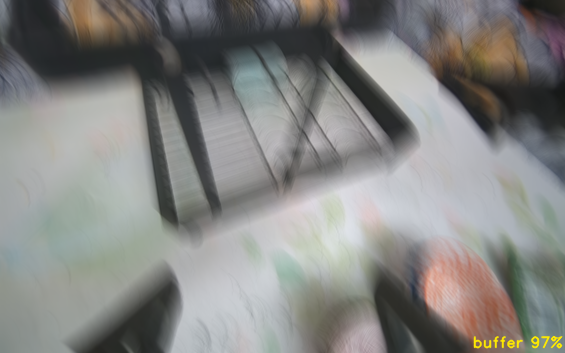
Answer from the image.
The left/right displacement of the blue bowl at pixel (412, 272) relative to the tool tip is 17 cm right.
